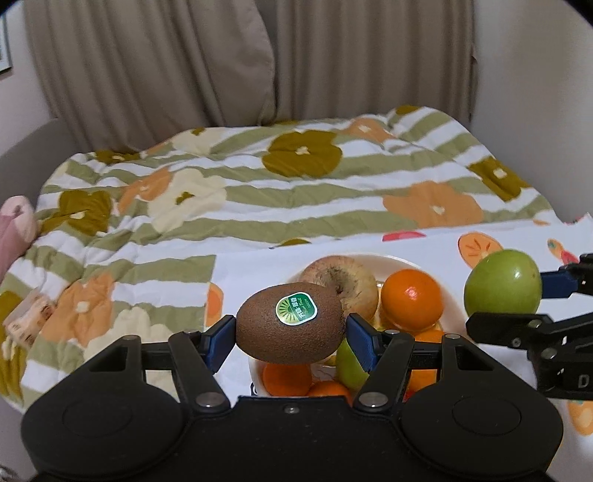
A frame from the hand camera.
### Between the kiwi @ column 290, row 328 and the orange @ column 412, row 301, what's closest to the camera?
the kiwi

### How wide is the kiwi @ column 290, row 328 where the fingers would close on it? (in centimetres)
5.9 cm

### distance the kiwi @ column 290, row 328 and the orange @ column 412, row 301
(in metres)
0.131 m

